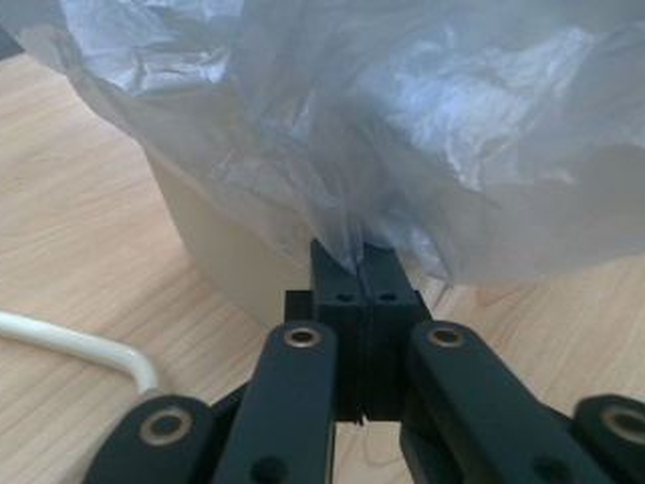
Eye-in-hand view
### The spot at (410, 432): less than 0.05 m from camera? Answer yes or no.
No

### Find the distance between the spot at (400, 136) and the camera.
About 87 mm

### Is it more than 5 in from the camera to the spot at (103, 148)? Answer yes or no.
Yes

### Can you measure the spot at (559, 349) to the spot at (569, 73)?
About 166 mm

